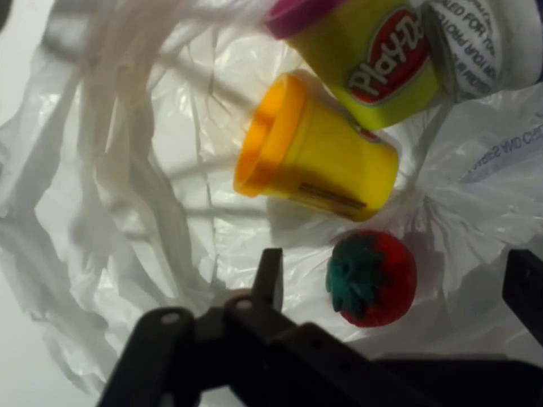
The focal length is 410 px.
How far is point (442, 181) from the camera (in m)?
0.198
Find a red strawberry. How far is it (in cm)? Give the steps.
Location: (372, 264)
Opposite edges: (371, 231), (371, 327)
Span in the image = 327 - 231 = 96 px
Physical span: about 4.4 cm
Distance = focal length * physical span / span in the image = 410 * 4.4 / 96 = 18.8 cm
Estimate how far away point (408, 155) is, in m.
0.196
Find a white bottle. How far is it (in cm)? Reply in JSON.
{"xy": [508, 43], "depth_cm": 13.7}
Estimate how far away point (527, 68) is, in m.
0.141
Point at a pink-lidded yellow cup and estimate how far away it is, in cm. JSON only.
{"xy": [357, 38], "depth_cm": 13.4}
